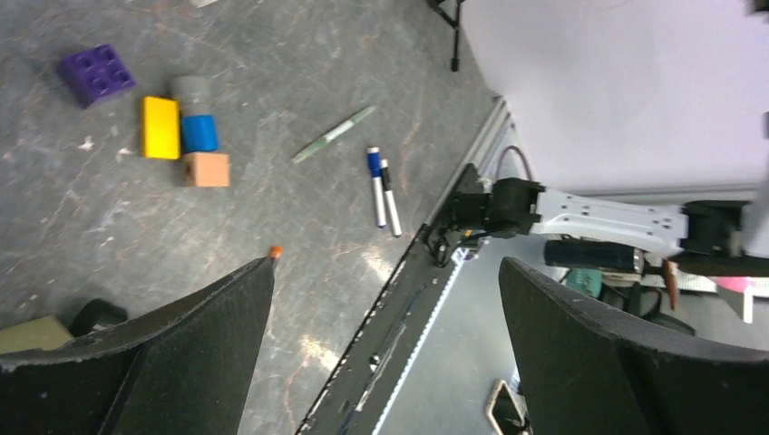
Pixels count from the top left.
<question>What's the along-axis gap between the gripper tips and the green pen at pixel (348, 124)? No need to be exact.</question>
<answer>328 mm</answer>
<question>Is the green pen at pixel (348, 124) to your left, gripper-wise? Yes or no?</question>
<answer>yes</answer>
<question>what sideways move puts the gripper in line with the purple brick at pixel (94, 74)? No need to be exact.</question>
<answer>left: 206 mm</answer>
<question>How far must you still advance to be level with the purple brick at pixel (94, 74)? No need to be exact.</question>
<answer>174 mm</answer>
